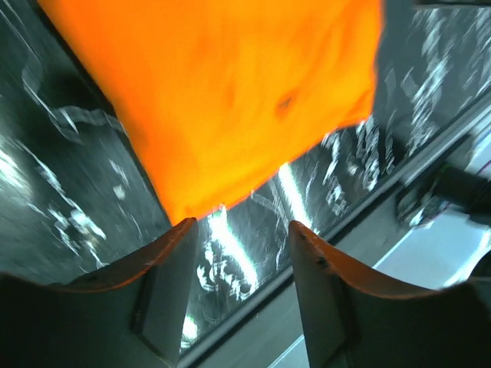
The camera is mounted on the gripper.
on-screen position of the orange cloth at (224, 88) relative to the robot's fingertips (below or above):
above
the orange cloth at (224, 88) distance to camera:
7 inches
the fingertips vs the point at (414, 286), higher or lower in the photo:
higher
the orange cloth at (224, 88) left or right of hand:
left
